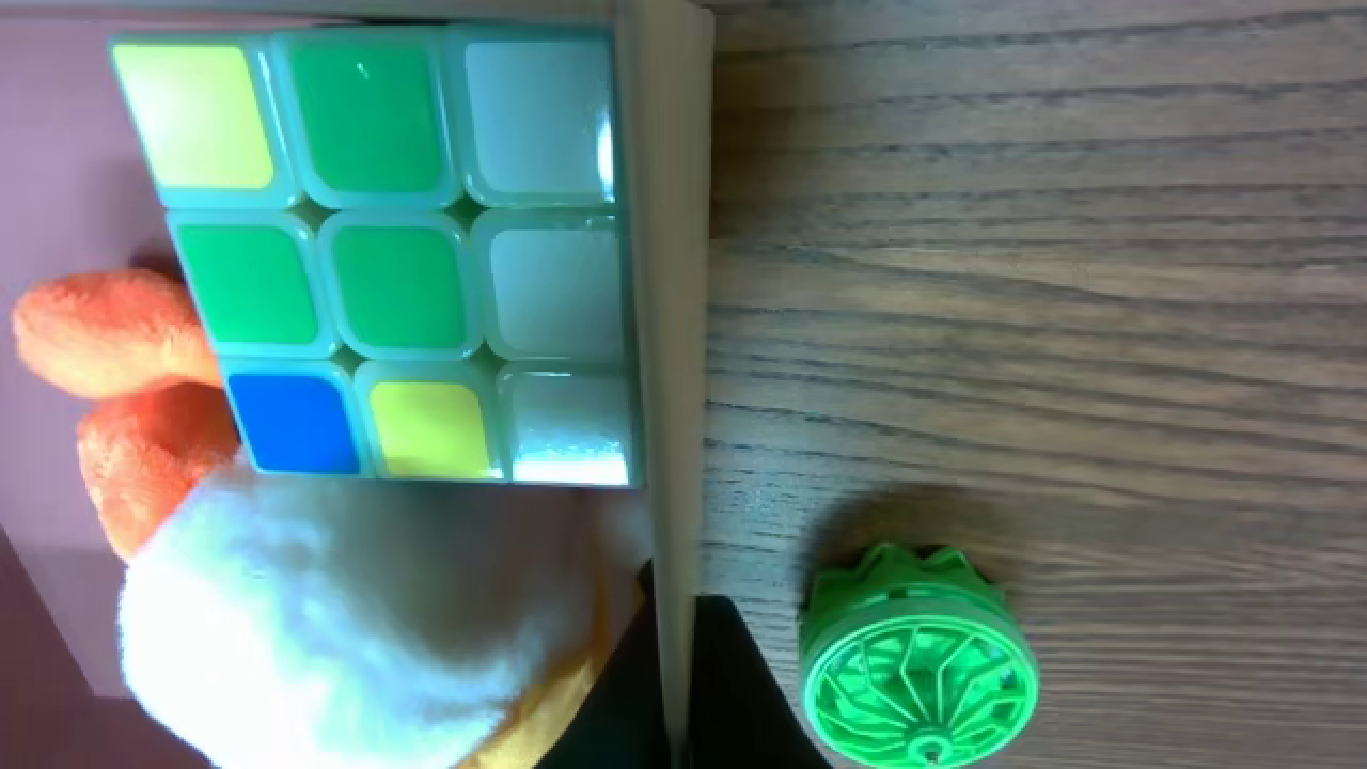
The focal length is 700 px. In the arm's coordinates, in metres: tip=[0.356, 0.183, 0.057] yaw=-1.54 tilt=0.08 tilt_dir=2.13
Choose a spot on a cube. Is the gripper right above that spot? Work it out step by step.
Cube: at (374, 246)
Where the gripper would land: (700, 408)
Offset right in the image ≈ -0.036 m
Offset up in the image ≈ 0.051 m
Image right, in the arm's axes = (cos(yaw), sin(yaw)) = (cos(-1.54), sin(-1.54)) = (0.031, -1.000)
Image up, in the arm's axes = (-sin(yaw), cos(yaw)) = (1.000, 0.031)
Move = offset right × image right + offset up × image up = -0.036 × (0.031, -1.000) + 0.051 × (1.000, 0.031) = (0.050, 0.038) m
Target = tip + move = (0.356, 0.183) + (0.050, 0.038) = (0.406, 0.221) m
Distance to move = √(0.050² + 0.038²) = 0.063 m
Lined up (within 0.02 m)? 0.063 ≥ 0.02, so no
